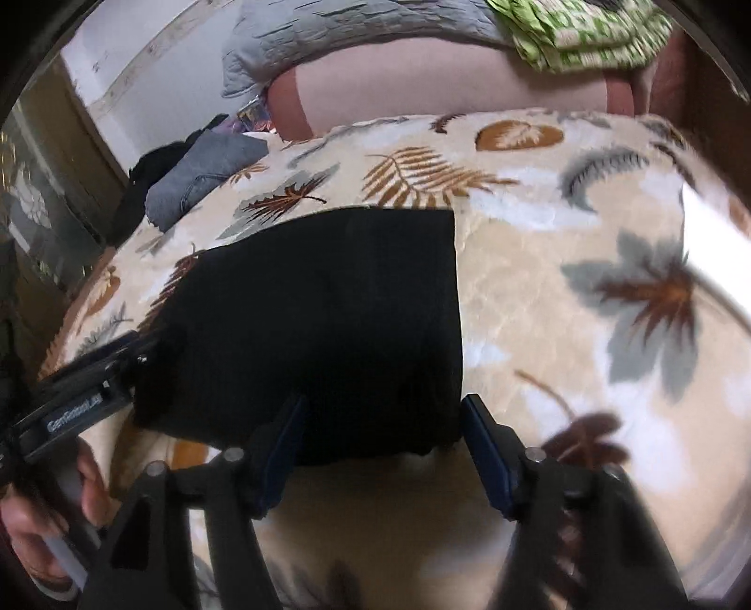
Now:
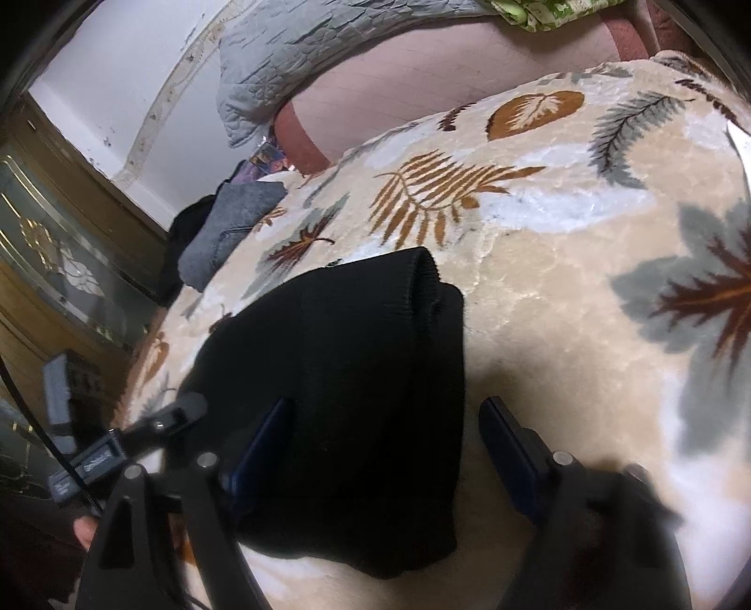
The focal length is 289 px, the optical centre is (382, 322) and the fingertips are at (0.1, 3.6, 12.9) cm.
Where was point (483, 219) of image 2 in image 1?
[472, 205]
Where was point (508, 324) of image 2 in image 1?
[485, 277]
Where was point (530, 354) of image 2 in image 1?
[501, 299]
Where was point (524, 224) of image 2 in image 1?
[502, 217]
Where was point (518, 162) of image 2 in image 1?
[500, 173]
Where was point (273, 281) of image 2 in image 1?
[255, 226]
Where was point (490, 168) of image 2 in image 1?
[477, 172]
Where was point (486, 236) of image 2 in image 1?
[474, 218]
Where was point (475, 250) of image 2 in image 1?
[463, 226]
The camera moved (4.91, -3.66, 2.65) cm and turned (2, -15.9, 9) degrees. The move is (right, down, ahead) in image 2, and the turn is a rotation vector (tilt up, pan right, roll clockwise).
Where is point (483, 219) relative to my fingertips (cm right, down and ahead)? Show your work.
In image 1: (472, 205)
Lens distortion: small
With the camera's turn undone = (472, 205) rotated by (-2, 15.9, -9) degrees = (546, 182)
Parallax in x = 546 - 483 = 63 px
Pixels from centre = 546 - 382 = 164 px
Depth = (focal length · move right - pixels from centre · move ahead) / parallax = (289 · 4.91 - 164 · 2.65) / 63 = (1418.99 - 434.6) / 63 = 984.39 / 63 = 15.6 cm
Right of the camera ≈ 6.0 cm
Down from the camera ≈ -6.1 cm
From the fingertips = (right, down, depth) - fingertips = (6.0, -6.1, 15.6) - (0.1, 3.6, 12.9) = (5.9, -9.7, 2.7) cm
Between the fingers? no
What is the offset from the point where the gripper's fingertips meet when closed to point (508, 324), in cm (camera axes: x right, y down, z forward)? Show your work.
In image 1: (485, 277)
Lens distortion: small
With the camera's turn undone = (485, 277) rotated by (-2, 15.9, -9) degrees = (577, 257)
Parallax in x = 577 - 508 = 69 px
Pixels from centre = 577 - 382 = 195 px
Depth = (focal length · move right - pixels from centre · move ahead) / parallax = (289 · 4.91 - 195 · 2.65) / 69 = (1418.99 - 516.75) / 69 = 902.24 / 69 = 13.1 cm
Right of the camera ≈ 6.1 cm
Down from the camera ≈ 0.1 cm
From the fingertips = (right, down, depth) - fingertips = (6.1, 0.1, 13.1) - (0.1, 3.6, 12.9) = (6.0, -3.5, 0.2) cm
Between the fingers? no
